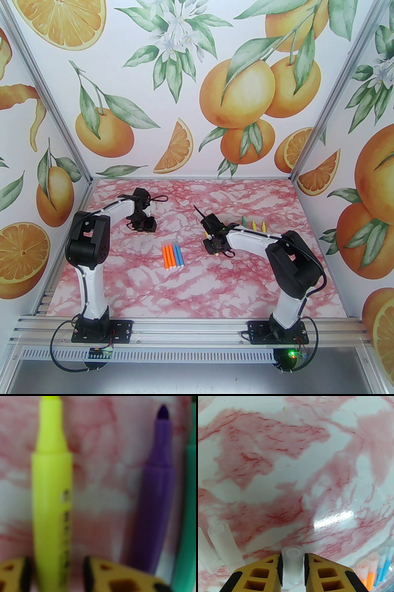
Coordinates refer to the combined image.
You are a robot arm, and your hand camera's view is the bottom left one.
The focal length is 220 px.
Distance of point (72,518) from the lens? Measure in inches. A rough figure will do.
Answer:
The depth is 4 inches.
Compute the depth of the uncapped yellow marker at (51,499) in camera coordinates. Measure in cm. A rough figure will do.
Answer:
About 8 centimetres from the camera.
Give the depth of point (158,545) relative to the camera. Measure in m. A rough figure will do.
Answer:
It's roughly 0.10 metres from the lens.
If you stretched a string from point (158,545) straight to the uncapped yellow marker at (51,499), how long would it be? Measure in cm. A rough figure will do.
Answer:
That's roughly 5 centimetres.
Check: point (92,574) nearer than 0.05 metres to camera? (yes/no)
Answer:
no
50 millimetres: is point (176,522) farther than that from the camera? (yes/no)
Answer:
yes
